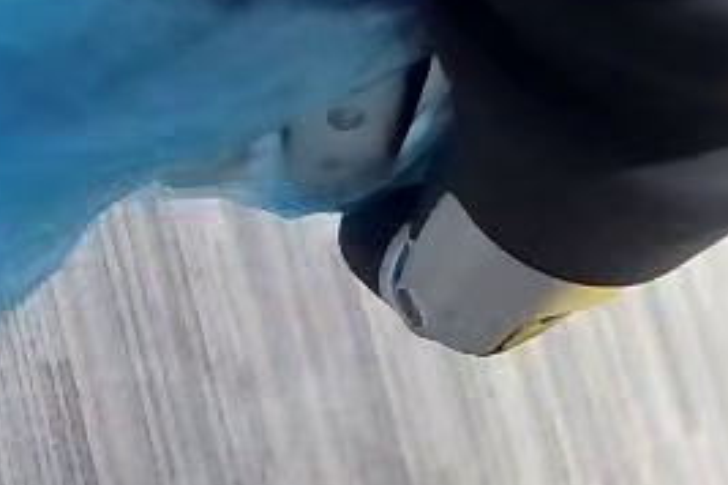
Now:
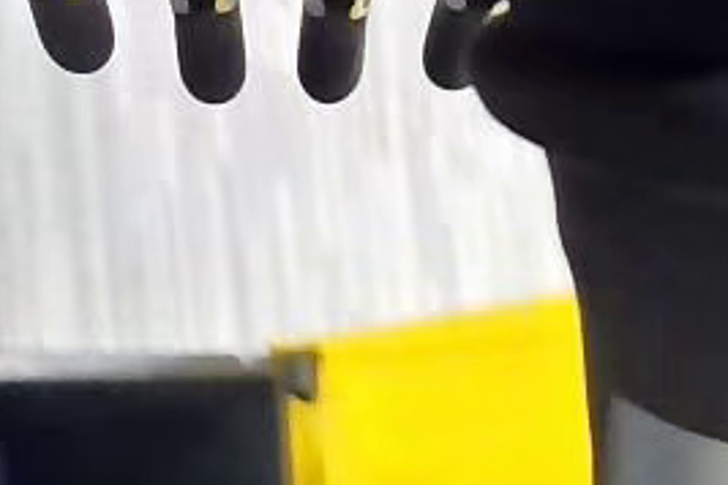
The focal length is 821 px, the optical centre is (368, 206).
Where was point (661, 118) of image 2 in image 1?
on the gripper
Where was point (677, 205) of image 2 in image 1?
on the gripper
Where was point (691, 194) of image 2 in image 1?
on the gripper
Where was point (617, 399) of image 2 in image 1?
on the gripper
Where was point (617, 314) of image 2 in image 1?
on the gripper
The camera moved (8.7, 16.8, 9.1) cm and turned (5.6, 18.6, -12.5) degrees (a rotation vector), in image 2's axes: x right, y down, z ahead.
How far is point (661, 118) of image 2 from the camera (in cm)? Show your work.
In image 1: it moves with the camera, so can't triangulate
Depth ≈ 6.2 cm
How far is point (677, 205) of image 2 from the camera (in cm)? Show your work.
In image 1: it moves with the camera, so can't triangulate
Depth ≈ 6.4 cm
